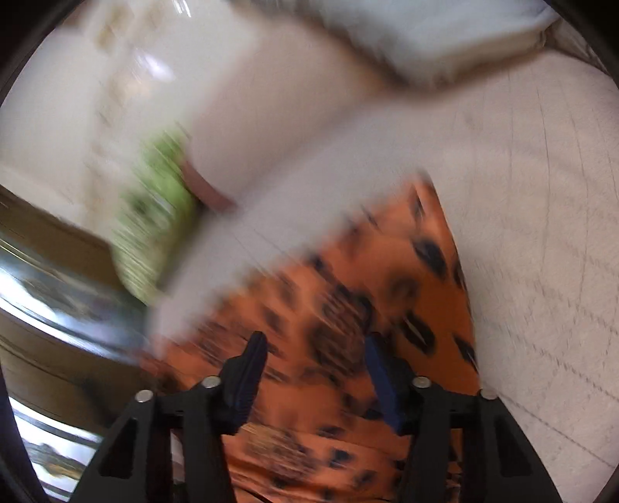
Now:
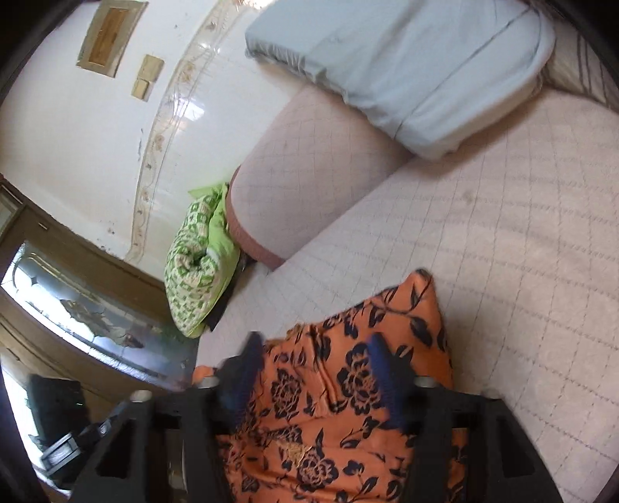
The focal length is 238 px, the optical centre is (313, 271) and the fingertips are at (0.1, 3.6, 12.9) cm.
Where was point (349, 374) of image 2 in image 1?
[326, 332]
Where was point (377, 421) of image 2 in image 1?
[363, 400]
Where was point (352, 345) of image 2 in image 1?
[328, 289]
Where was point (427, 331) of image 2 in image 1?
[440, 258]
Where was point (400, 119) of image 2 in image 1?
[394, 33]
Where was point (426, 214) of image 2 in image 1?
[421, 138]
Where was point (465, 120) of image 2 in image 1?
[469, 41]
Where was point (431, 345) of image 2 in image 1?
[446, 279]
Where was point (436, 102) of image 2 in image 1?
[436, 19]
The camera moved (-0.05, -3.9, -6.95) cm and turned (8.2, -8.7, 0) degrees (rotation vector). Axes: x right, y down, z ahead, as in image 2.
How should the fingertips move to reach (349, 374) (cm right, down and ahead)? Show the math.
In image 1: (326, 332)
Lens distortion: too large to triangulate
Estimated depth: about 23.5 cm
Right of the camera: about 3.9 cm
Down from the camera: about 11.0 cm
Offset = (right, down, depth) - fingertips = (3.9, 11.0, 23.5) - (0.1, 3.6, 12.9) = (3.8, 7.4, 10.6) cm
Is that point where the fingertips would close? no
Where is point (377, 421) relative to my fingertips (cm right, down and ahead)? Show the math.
In image 1: (363, 400)
Lens distortion: too large to triangulate
Estimated depth: about 18.6 cm
Right of the camera: about 6.0 cm
Down from the camera: about 14.1 cm
Offset = (right, down, depth) - fingertips = (6.0, 14.1, 18.6) - (0.1, 3.6, 12.9) = (5.9, 10.5, 5.7) cm
Is that point where the fingertips would close? no
